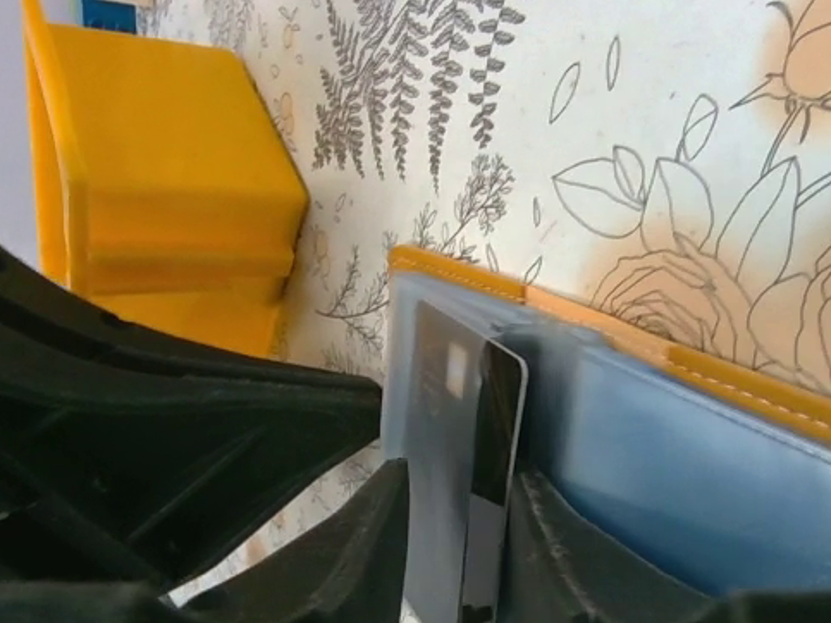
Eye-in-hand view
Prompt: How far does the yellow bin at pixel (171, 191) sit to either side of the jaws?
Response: left by 9.2 centimetres

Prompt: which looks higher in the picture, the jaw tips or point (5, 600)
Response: the jaw tips

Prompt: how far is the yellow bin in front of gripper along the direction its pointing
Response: 10.5 centimetres

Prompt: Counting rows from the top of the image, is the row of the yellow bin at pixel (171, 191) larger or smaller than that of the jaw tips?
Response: smaller

